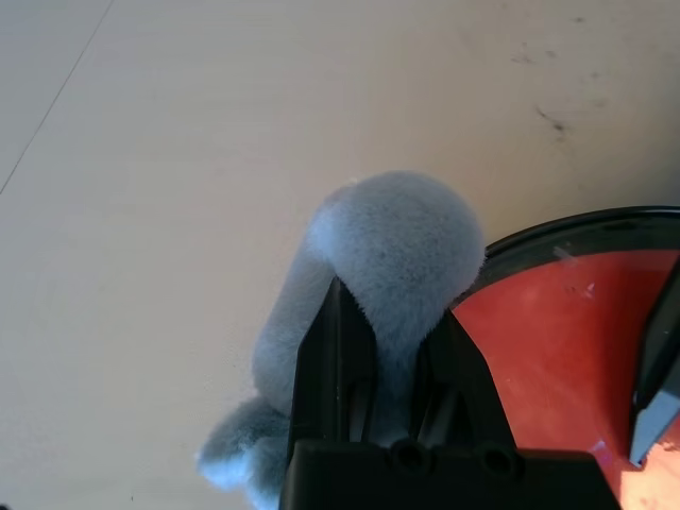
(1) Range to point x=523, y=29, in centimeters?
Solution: 22.6 cm
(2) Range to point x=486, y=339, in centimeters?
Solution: 16.5 cm
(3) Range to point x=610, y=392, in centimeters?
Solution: 15.3 cm
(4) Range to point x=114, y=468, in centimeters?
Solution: 19.8 cm
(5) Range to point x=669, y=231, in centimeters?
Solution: 15.8 cm
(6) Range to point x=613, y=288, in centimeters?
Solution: 16.2 cm
